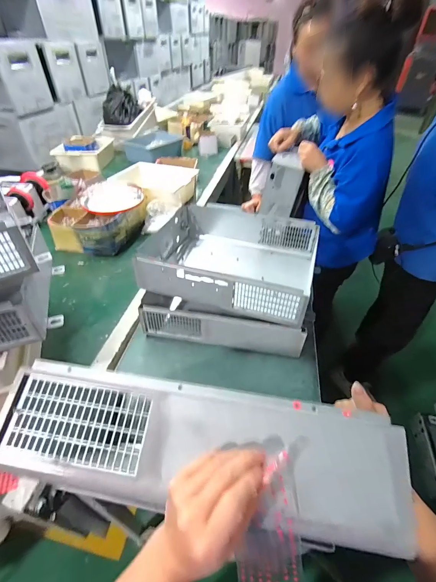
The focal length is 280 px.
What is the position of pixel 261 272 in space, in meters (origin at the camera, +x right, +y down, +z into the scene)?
(0.125, -0.052, 0.795)

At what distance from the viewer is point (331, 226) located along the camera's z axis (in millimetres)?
877

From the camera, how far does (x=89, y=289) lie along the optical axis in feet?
2.99

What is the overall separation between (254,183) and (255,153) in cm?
12.9

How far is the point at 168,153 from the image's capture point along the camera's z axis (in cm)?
186.2

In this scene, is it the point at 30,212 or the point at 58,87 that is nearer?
the point at 30,212

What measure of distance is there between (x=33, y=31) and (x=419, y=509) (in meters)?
2.33

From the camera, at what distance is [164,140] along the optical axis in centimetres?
179.7

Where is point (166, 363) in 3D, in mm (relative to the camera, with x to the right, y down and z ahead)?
(-137, 193, 743)

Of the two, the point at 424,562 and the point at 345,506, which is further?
the point at 424,562

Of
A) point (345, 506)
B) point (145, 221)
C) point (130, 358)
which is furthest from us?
point (145, 221)

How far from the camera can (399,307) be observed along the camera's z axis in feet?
4.28

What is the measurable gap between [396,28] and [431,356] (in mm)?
1439

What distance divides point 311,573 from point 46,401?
109.2 centimetres

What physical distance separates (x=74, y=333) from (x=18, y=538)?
2.808ft

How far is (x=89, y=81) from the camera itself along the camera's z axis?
1.79 m

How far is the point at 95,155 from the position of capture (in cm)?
152.0

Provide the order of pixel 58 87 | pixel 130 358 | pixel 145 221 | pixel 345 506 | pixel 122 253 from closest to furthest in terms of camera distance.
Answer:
pixel 345 506, pixel 130 358, pixel 122 253, pixel 145 221, pixel 58 87

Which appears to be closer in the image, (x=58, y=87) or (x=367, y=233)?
(x=367, y=233)

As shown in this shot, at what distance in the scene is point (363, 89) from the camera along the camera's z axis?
717mm

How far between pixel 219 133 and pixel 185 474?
1980mm

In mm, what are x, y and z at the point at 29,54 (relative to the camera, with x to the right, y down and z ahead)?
(-954, -1199, 1410)

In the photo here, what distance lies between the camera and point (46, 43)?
58.12 inches
